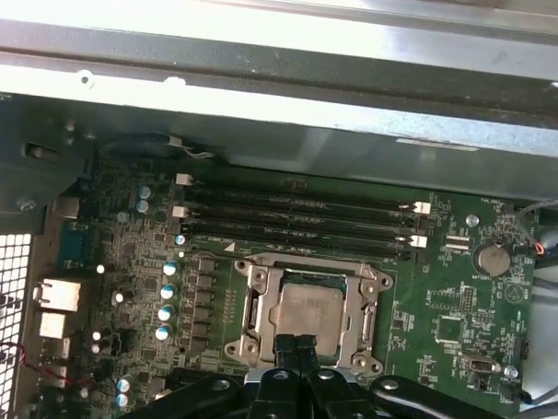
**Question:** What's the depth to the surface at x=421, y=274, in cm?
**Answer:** 23.9 centimetres.

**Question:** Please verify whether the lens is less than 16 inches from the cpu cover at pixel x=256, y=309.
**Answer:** Yes.

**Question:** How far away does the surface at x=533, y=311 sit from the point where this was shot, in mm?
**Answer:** 253 millimetres.

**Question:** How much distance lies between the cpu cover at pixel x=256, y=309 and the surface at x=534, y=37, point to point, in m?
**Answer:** 0.281 metres.

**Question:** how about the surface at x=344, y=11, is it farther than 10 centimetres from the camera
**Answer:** Yes.

